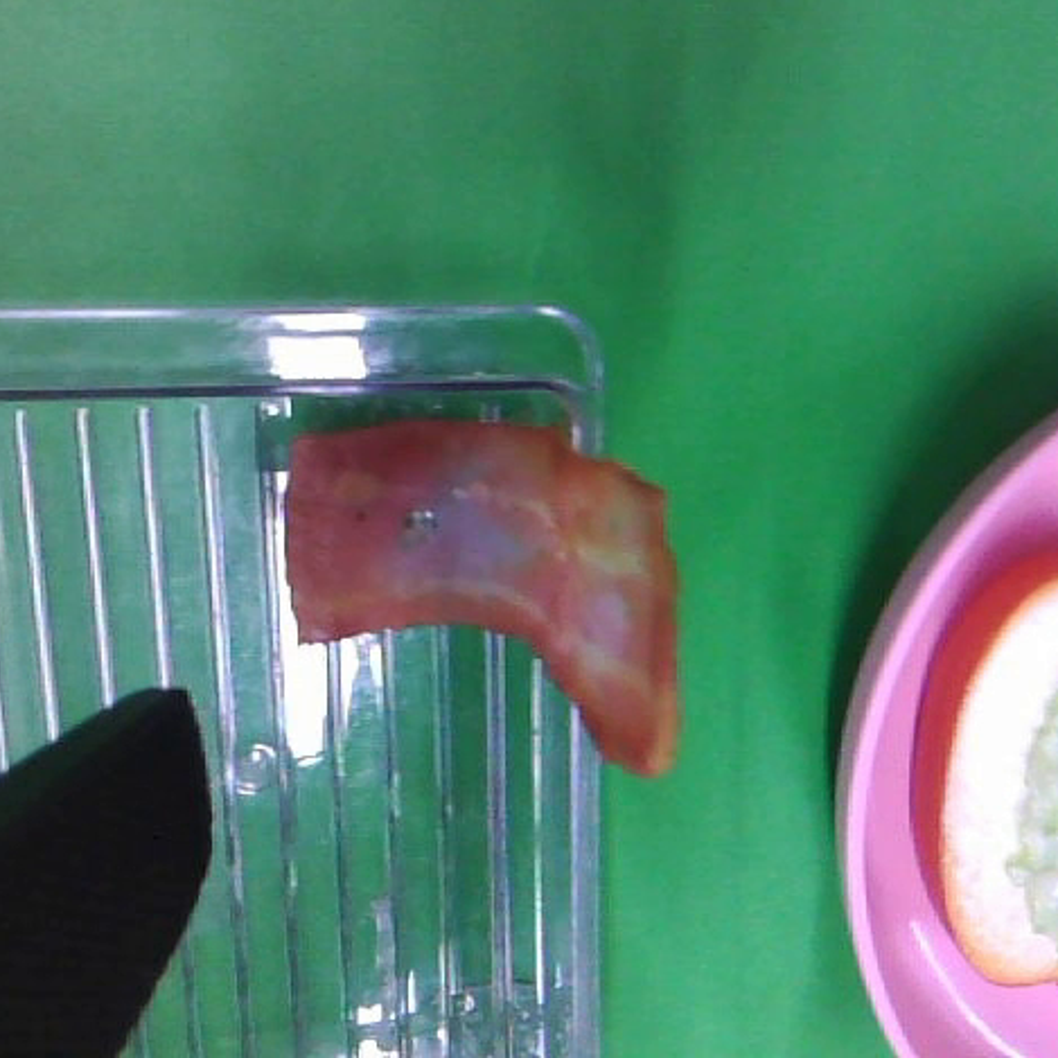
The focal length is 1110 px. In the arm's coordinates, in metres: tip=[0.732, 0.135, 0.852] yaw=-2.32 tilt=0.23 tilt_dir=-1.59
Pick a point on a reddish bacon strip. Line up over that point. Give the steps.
Reddish bacon strip: pixel (425, 522)
Spot straight below the gripper: (598, 622)
Gap right in the picture ≈ -0.026 m
Gap up in the picture ≈ -0.003 m
Picture right, in the arm's axes = (cos(yaw), sin(yaw)) = (cos(-2.32), sin(-2.32)) = (-0.681, -0.732)
Picture up, in the arm's axes = (-sin(yaw), cos(yaw)) = (0.732, -0.681)
Move = gap right × picture right + gap up × picture up = -0.026 × (-0.681, -0.732) + (-0.003) × (0.732, -0.681) = (0.016, 0.021) m
New position = tip + move = (0.732, 0.135) + (0.016, 0.021) = (0.748, 0.156) m
Distance to move = √(0.016² + 0.021²) = 0.026 m
Lined up to begin with (within 0.02 m)? 0.026 ≥ 0.02, so no
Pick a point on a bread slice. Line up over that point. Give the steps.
Bread slice: pixel (1056, 628)
Spot straight below the gripper: (598, 622)
Gap right in the picture ≈ 0.102 m
Gap up in the picture ≈ -0.023 m
Picture right, in the arm's axes = (cos(yaw), sin(yaw)) = (cos(-2.32), sin(-2.32)) = (-0.681, -0.732)
Picture up, in the arm's axes = (-sin(yaw), cos(yaw)) = (0.732, -0.681)
Move = gap right × picture right + gap up × picture up = 0.102 × (-0.681, -0.732) + (-0.023) × (0.732, -0.681) = (-0.086, -0.059) m
New position = tip + move = (0.732, 0.135) + (-0.086, -0.059) = (0.646, 0.076) m
Distance to move = √((-0.086)² + (-0.059)²) = 0.104 m
Lined up to begin with (within 0.02 m)? 0.104 ≥ 0.02, so no
